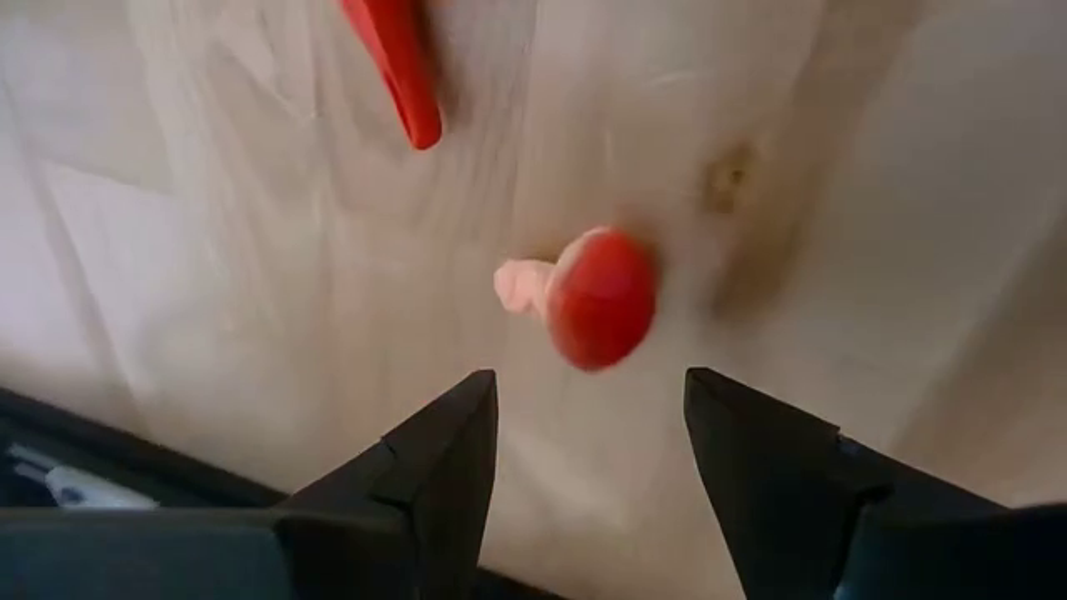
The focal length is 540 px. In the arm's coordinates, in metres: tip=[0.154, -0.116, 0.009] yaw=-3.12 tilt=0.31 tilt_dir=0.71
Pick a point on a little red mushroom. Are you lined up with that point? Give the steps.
Little red mushroom: pixel (587, 299)
Where the gripper would land: (601, 346)
Error right in the picture ≈ -0.001 m
Error up in the picture ≈ 0.024 m
Picture right, in the arm's axes = (cos(yaw), sin(yaw)) = (cos(-3.12), sin(-3.12)) = (-1.000, -0.022)
Picture up, in the arm's axes = (-sin(yaw), cos(yaw)) = (0.022, -1.000)
Move = error right × picture right + error up × picture up = -0.001 × (-1.000, -0.022) + 0.024 × (0.022, -1.000) = (0.002, -0.024) m
Goal = tip + move = (0.154, -0.116) + (0.002, -0.024) = (0.156, -0.140) m
Length of the move = √(0.002² + (-0.024)²) = 0.024 m
Lined up (within 0.02 m)? 0.024 ≥ 0.02, so no
